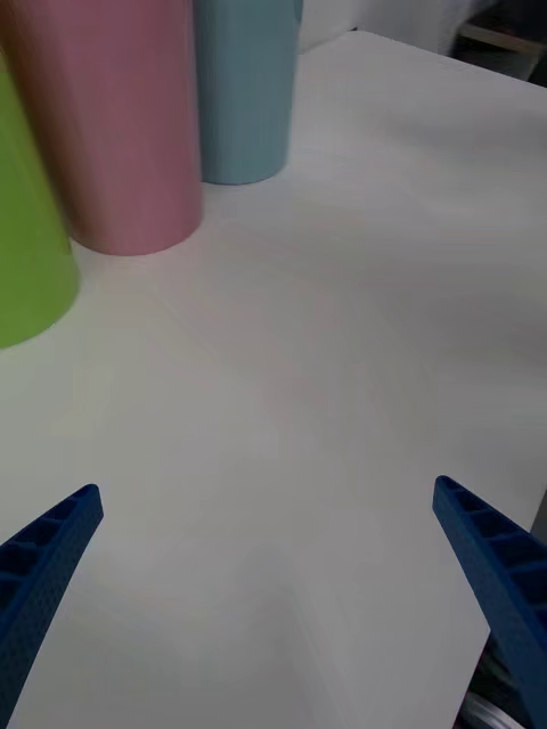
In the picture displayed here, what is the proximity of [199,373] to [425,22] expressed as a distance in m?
1.159

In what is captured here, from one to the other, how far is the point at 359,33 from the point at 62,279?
0.795 metres

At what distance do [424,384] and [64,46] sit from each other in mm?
357

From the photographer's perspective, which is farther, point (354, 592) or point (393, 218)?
point (393, 218)

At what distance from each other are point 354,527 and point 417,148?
20.73 inches

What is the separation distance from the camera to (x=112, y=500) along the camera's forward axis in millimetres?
298

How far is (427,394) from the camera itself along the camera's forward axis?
0.378 metres

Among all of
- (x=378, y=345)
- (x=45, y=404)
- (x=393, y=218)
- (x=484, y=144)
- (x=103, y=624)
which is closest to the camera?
(x=103, y=624)

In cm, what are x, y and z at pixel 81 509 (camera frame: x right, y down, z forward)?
(-5.6, 4.2, 13.1)

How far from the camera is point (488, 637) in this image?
0.288 meters

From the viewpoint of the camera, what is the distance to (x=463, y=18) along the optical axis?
1.163 m

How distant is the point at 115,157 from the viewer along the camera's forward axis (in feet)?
1.173

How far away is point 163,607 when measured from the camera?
26.7 cm

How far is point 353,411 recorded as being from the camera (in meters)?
0.362

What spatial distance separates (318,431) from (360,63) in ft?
2.324

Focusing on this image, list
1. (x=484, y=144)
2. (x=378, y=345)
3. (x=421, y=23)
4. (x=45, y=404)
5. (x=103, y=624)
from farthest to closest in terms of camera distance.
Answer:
(x=421, y=23) > (x=484, y=144) > (x=378, y=345) > (x=45, y=404) > (x=103, y=624)

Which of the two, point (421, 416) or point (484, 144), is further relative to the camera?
point (484, 144)

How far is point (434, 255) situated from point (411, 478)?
0.865 feet

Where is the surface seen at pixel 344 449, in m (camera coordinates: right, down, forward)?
(0.056, 0.063, 0.342)

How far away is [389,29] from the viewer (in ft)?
3.062

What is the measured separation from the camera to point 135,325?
39.1 centimetres

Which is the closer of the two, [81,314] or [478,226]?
[81,314]

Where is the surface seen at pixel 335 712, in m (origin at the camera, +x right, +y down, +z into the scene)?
(0.036, 0.197, 0.252)
